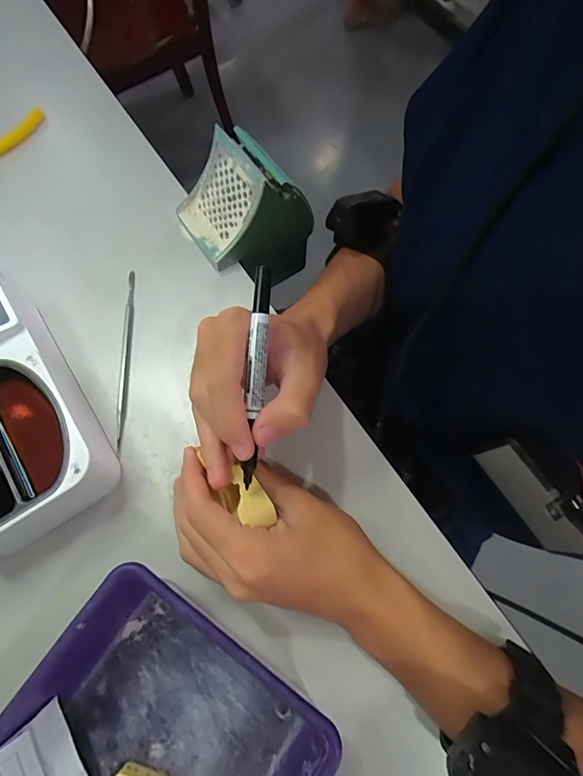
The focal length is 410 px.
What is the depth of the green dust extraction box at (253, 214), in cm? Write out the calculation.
Edges: (207, 157), (304, 267)
Actual size ≈ 14.1 cm
Size in the image = √((304 - 207)² + (267 - 157)²) = 147 px
Distance = focal length × actual size / size in the image = 410 × 14.1 / 147 = 39.3 cm
